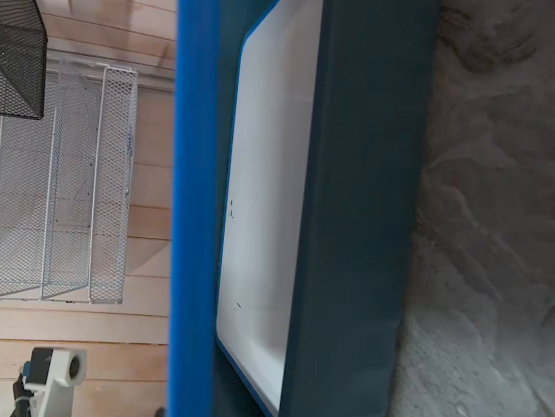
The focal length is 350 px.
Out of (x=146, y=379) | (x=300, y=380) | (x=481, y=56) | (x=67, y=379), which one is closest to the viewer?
(x=300, y=380)

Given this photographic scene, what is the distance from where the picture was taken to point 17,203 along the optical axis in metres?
0.434

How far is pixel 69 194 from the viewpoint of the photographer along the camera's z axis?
1.534 ft

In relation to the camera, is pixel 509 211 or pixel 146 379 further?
pixel 146 379

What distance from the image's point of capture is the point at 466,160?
0.180m

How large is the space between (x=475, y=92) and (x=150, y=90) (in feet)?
1.719

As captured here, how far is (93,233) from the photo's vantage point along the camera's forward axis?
0.472 meters

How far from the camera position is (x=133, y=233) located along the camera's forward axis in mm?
574

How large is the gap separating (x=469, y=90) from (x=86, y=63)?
496 mm

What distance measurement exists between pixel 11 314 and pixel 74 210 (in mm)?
220

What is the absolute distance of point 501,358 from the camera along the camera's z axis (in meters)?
0.158

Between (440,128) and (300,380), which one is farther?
(440,128)

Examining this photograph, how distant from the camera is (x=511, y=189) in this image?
0.163m

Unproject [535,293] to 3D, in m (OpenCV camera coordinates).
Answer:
(0.087, 0.029, 0.152)

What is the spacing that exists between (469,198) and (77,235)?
1.594 feet

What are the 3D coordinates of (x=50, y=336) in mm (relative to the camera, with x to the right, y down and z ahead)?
(-393, 210, 516)

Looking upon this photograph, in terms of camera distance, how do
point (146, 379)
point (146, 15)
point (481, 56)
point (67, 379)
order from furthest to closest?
point (146, 379)
point (146, 15)
point (67, 379)
point (481, 56)

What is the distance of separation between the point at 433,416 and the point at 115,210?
0.462 meters

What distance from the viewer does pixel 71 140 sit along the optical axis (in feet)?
1.539

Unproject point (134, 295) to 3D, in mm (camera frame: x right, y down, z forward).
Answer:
(-258, 147, 578)

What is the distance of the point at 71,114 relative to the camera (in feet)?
1.540

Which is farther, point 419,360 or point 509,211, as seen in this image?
point 419,360

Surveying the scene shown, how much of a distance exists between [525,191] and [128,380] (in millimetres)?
625
